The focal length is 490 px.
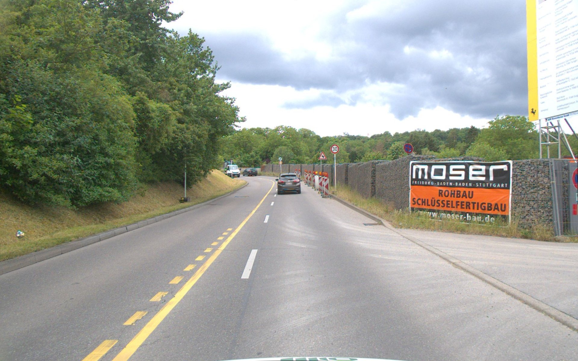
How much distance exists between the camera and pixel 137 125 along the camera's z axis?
21.4 metres

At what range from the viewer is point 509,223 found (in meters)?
12.7

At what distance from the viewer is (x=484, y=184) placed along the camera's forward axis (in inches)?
528

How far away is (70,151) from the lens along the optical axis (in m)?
13.9

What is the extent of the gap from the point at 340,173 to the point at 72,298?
3090 centimetres

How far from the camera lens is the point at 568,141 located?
14.8 metres

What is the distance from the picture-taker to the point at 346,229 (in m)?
14.1

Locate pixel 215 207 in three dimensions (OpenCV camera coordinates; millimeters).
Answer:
(-3990, 1461, 24871)

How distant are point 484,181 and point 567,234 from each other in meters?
2.59

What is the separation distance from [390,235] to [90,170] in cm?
938

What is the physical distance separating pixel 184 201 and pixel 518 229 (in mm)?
18996

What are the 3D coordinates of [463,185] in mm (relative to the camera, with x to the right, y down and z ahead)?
(4960, 221, 14193)

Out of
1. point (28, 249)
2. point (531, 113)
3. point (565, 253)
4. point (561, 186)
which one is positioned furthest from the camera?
point (531, 113)

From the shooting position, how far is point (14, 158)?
12223 millimetres

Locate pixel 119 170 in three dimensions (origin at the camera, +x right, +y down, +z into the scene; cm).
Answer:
(-598, -23, 1670)

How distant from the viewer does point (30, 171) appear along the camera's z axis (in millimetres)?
12147

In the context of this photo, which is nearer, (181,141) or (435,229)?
(435,229)

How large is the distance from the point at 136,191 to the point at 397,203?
10.9 metres

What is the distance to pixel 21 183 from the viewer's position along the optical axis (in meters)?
12.0

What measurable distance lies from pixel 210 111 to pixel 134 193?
9.68m

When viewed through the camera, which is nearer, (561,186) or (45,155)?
(561,186)

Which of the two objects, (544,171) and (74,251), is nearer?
(74,251)

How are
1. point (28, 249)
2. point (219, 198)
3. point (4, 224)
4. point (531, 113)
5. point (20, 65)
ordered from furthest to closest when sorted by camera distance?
point (219, 198) → point (531, 113) → point (20, 65) → point (4, 224) → point (28, 249)
